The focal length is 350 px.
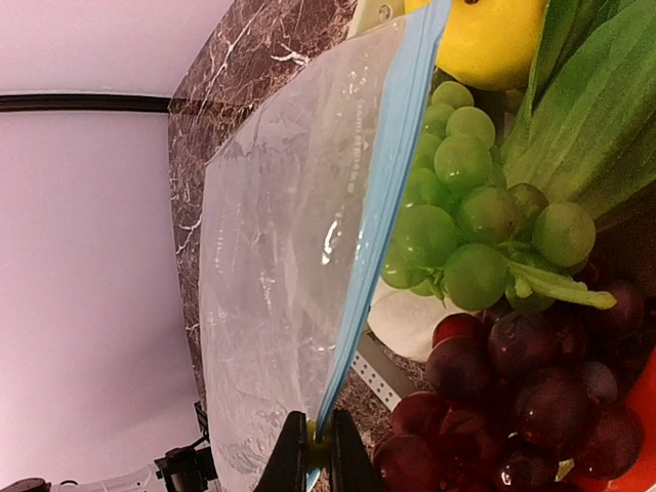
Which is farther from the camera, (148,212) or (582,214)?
(148,212)

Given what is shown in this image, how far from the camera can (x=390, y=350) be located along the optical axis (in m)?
0.168

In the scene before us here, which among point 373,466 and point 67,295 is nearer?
point 373,466

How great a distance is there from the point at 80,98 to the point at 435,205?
33.28 inches

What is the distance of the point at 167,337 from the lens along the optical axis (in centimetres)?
71.6

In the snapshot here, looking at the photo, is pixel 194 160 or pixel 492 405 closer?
pixel 492 405

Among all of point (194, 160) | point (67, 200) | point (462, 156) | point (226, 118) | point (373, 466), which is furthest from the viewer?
point (67, 200)

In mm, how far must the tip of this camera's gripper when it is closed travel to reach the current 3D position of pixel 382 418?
203

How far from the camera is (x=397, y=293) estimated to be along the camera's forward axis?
0.149 m

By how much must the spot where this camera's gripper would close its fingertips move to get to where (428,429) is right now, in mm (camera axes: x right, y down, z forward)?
(32, 1, -4)

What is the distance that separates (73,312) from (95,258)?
0.125 meters

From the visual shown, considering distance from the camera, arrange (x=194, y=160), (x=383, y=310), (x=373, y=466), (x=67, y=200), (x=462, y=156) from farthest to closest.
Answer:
1. (x=67, y=200)
2. (x=194, y=160)
3. (x=383, y=310)
4. (x=462, y=156)
5. (x=373, y=466)

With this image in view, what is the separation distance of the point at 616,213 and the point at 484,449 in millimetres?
90

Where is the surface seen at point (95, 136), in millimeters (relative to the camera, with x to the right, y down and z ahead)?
(-512, -253, 669)

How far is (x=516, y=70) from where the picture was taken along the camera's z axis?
11.8 centimetres

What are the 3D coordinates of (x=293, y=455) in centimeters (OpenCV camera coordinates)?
(-0.6, 4.7, 6.9)

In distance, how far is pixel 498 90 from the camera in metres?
0.141

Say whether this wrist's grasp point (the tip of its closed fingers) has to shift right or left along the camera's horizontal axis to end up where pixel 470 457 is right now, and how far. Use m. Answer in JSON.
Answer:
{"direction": "right", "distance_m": 0.041}

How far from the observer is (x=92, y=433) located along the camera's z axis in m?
0.577

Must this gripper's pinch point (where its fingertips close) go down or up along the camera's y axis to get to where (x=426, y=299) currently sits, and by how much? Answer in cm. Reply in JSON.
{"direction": "up", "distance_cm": 3.0}

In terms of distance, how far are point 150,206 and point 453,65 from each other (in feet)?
2.451

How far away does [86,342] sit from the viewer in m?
0.608

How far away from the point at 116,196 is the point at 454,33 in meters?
0.762

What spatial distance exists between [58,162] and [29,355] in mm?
417

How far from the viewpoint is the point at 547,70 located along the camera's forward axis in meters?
0.103

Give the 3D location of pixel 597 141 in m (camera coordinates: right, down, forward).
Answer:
(0.089, -0.034, 0.085)

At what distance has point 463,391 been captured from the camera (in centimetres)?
8.9
